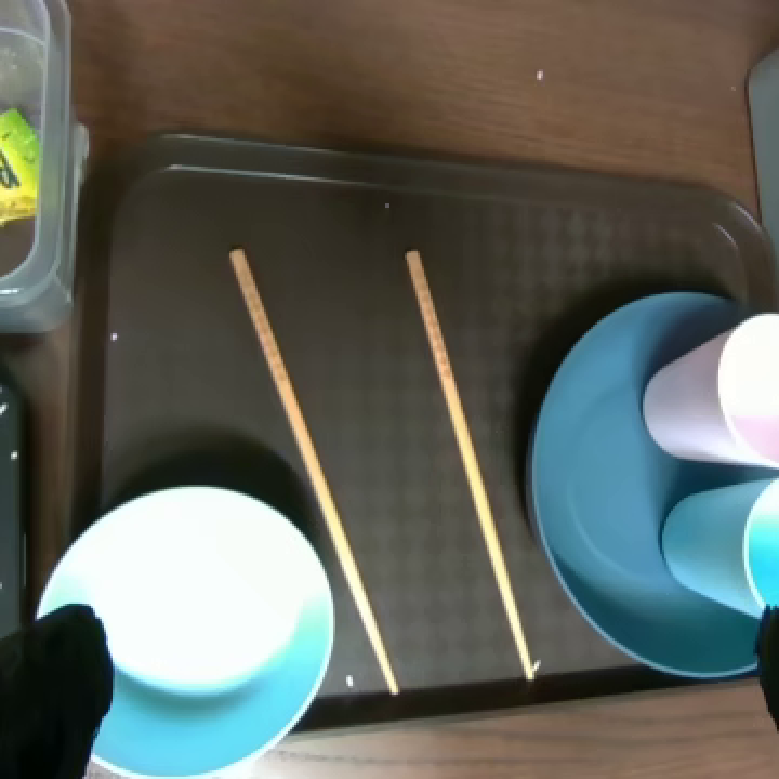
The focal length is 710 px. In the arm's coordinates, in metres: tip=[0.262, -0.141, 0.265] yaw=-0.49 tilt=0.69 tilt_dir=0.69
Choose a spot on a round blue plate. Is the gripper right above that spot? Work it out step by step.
Round blue plate: pixel (609, 483)
Where the gripper would land: (269, 550)
Offset right in the image ~ 0.191 m
Offset up in the image ~ 0.035 m
Image right, in the arm's axes = (cos(yaw), sin(yaw)) = (cos(-0.49), sin(-0.49)) = (0.882, -0.471)
Image up, in the arm's axes = (-sin(yaw), cos(yaw)) = (0.471, 0.882)
Move = offset right * image right + offset up * image up = 0.191 * (0.882, -0.471) + 0.035 * (0.471, 0.882) = (0.185, -0.059) m
Target = tip + move = (0.262, -0.141) + (0.185, -0.059) = (0.447, -0.200) m
Length of the move = sqrt(0.185**2 + (-0.059)**2) = 0.194 m
Lined up (within 0.02 m)? 0.194 >= 0.02, so no
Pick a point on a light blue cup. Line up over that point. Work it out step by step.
Light blue cup: pixel (767, 539)
Where the gripper would land: (269, 550)
Offset right in the image ~ 0.256 m
Offset up in the image ~ 0.004 m
Image right, in the arm's axes = (cos(yaw), sin(yaw)) = (cos(-0.49), sin(-0.49)) = (0.882, -0.471)
Image up, in the arm's axes = (-sin(yaw), cos(yaw)) = (0.471, 0.882)
Move = offset right * image right + offset up * image up = 0.256 * (0.882, -0.471) + 0.004 * (0.471, 0.882) = (0.228, -0.117) m
Target = tip + move = (0.262, -0.141) + (0.228, -0.117) = (0.490, -0.258) m
Length of the move = sqrt(0.228**2 + (-0.117)**2) = 0.256 m
Lined up to begin with (within 0.02 m)? 0.256 >= 0.02, so no
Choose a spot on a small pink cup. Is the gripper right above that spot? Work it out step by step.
Small pink cup: pixel (743, 399)
Where the gripper would land: (269, 550)
Offset right in the image ~ 0.234 m
Offset up in the image ~ 0.076 m
Image right, in the arm's axes = (cos(yaw), sin(yaw)) = (cos(-0.49), sin(-0.49)) = (0.882, -0.471)
Image up, in the arm's axes = (-sin(yaw), cos(yaw)) = (0.471, 0.882)
Move = offset right * image right + offset up * image up = 0.234 * (0.882, -0.471) + 0.076 * (0.471, 0.882) = (0.242, -0.043) m
Target = tip + move = (0.262, -0.141) + (0.242, -0.043) = (0.504, -0.184) m
Length of the move = sqrt(0.242**2 + (-0.043)**2) = 0.246 m
Lined up (within 0.02 m)? 0.246 >= 0.02, so no
